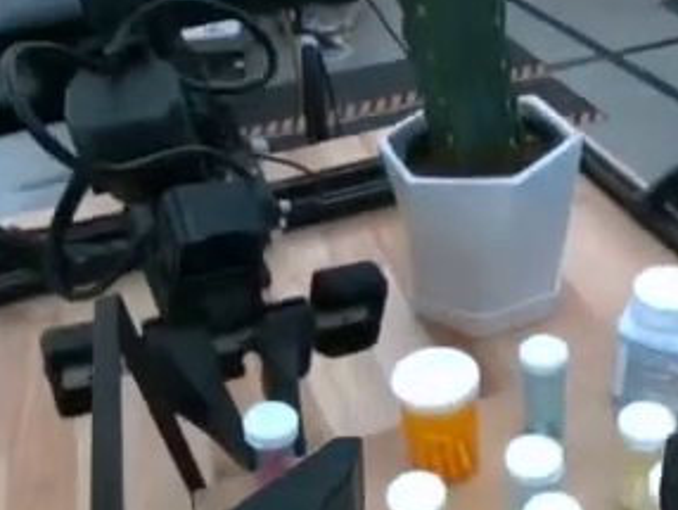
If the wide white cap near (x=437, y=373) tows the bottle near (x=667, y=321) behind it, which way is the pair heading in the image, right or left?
left

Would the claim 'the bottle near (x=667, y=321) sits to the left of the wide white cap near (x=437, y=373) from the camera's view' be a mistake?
yes

